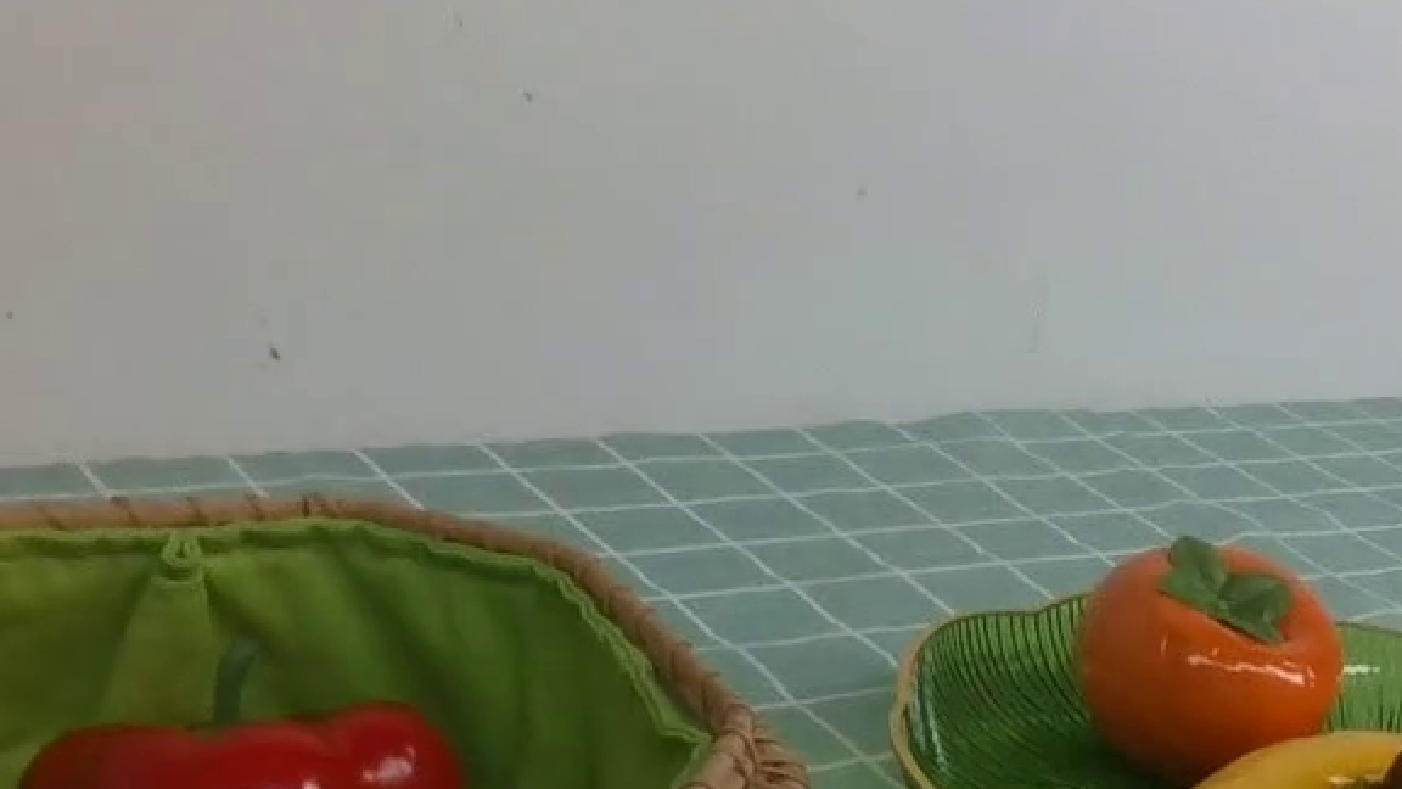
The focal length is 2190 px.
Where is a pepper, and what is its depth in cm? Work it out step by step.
Pixel: (363, 758)
Edges: (39, 751), (427, 720)
Apparent size = sqrt((427 - 39)**2 + (751 - 720)**2) = 389 px
Physical size ~ 7.2 cm
Distance = focal length * physical size / apparent size = 2190 * 7.2 / 389 = 40.5 cm
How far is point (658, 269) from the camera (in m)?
0.842
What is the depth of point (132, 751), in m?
0.414
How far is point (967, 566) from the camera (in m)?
0.820
